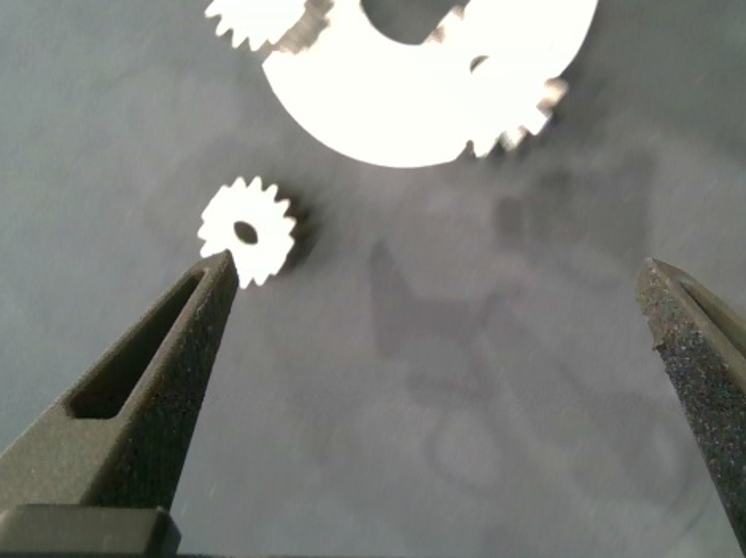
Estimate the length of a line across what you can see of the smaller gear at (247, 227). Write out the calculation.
Physical size ≈ 4.0 cm
Endpoints: (211, 199), (285, 257)
Apparent size = √((285 - 211)² + (257 - 199)²) = 94 px
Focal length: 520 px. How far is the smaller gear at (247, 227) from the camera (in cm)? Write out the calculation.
Distance = focal length × physical size / apparent size = 520 × 4.0 / 94 = 22.1 cm
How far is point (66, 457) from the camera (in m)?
0.070
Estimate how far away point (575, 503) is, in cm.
23.2
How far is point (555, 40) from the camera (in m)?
0.195
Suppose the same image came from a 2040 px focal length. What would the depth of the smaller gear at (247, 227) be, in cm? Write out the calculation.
Distance = focal length × physical size / apparent size = 2040 × 4.0 / 94 = 86.8 cm
